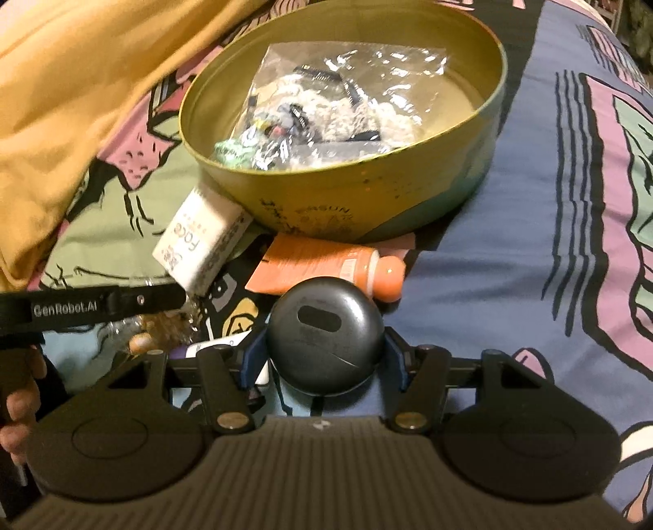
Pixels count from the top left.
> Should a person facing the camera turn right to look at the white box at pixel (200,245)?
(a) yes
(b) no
a
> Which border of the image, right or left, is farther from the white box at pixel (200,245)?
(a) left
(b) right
b
